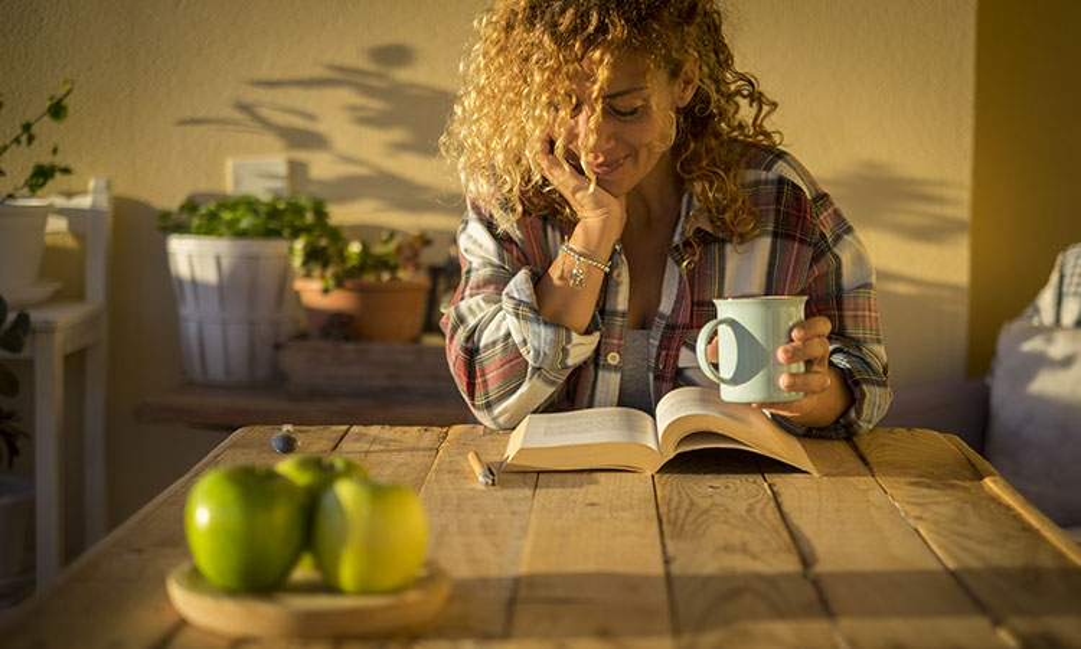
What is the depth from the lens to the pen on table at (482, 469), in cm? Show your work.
Edges: (473, 451), (491, 486)
True size parallel to the image plane ≈ 4.7 cm
Size in the image = √((491 - 473)² + (486 - 451)²) = 39 px
Focal length ≈ 1070 px
Depth = focal length × true size / size in the image = 1070 × 4.7 / 39 = 128.9 cm
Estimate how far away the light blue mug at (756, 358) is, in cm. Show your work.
Edges: (698, 363), (804, 364)
True size parallel to the image plane ≈ 12.7 cm
Size in the image = √((804 - 698)² + (364 - 363)²) = 106 px
Depth = focal length × true size / size in the image = 1070 × 12.7 / 106 = 128.2 cm
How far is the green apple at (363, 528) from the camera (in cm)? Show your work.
Edges: (311, 536), (429, 536)
True size parallel to the image plane ≈ 8.7 cm
Size in the image = 429 - 311 = 118 px
Depth = focal length × true size / size in the image = 1070 × 8.7 / 118 = 78.9 cm
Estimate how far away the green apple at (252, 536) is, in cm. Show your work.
Edges: (245, 464), (245, 592)
True size parallel to the image plane ≈ 9.5 cm
Size in the image = 592 - 464 = 128 px
Depth = focal length × true size / size in the image = 1070 × 9.5 / 128 = 79.4 cm
